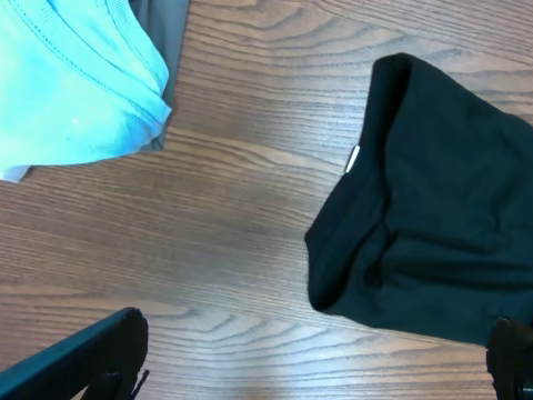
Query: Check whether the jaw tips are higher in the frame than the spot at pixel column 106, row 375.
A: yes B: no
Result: A
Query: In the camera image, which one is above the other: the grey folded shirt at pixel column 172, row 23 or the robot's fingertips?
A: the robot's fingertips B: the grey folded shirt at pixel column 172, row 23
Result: B
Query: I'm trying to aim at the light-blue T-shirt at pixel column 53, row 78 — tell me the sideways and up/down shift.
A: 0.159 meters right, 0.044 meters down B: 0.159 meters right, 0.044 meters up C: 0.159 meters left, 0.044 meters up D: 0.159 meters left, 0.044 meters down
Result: C
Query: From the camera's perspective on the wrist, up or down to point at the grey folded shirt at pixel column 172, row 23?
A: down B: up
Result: B
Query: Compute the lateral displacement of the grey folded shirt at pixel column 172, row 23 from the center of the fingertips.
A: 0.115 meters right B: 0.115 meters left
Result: B
